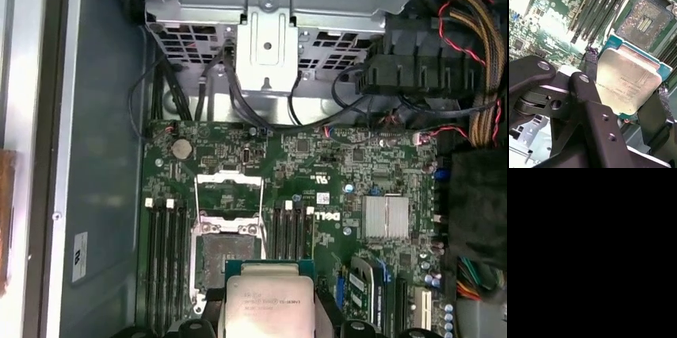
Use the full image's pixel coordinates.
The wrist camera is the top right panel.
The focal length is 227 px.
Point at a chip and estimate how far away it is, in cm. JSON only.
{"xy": [630, 80], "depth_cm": 14.4}
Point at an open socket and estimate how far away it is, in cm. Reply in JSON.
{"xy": [651, 17], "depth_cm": 28.3}
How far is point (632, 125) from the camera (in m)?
0.394
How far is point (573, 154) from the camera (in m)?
0.074
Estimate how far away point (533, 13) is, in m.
0.290
